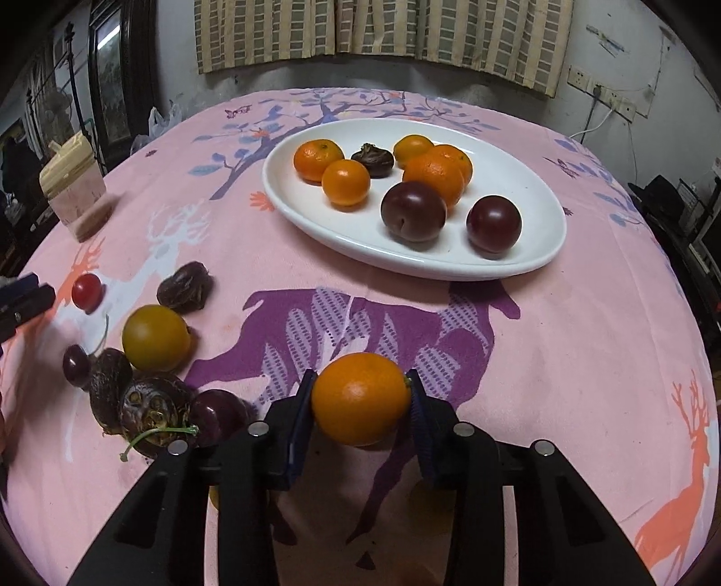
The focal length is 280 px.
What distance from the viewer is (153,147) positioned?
0.336 m

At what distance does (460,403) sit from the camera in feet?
0.404

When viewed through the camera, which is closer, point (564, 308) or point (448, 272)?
point (448, 272)

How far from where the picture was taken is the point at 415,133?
0.276 meters

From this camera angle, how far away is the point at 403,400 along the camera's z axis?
101 millimetres

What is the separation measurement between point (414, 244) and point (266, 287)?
0.321 feet

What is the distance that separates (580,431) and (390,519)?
0.368 ft

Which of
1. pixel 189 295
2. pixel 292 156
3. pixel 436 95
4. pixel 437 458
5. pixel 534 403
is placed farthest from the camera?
pixel 436 95

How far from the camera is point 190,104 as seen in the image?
794 mm

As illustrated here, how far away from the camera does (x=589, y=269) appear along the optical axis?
0.179m

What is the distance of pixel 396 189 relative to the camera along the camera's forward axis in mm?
158

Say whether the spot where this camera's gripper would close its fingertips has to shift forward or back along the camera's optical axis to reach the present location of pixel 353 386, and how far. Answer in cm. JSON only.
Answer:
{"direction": "back", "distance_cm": 3.3}

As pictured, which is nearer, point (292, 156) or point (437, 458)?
point (437, 458)

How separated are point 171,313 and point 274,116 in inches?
16.09

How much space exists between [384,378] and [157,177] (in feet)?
1.222

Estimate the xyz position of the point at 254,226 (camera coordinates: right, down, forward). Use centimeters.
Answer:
(-8.1, -6.1, 19.2)

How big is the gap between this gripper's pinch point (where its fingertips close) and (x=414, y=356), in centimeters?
3.0

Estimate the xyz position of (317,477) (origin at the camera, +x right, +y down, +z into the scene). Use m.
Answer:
(-0.019, 0.073, 0.103)

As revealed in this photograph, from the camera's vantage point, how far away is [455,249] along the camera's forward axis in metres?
0.178

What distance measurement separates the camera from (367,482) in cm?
10.2

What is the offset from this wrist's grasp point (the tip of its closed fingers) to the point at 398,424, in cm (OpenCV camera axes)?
(1.3, 0.9, -2.9)

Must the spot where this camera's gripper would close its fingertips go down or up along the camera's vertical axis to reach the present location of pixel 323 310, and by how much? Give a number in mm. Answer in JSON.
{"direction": "up", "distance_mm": 35}

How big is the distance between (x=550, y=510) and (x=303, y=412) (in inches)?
3.30

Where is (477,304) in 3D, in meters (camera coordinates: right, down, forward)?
(0.070, -0.001, 0.158)

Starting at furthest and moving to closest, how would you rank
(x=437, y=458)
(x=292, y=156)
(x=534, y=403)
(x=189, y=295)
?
(x=292, y=156) > (x=189, y=295) > (x=534, y=403) > (x=437, y=458)

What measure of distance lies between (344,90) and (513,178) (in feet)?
1.572
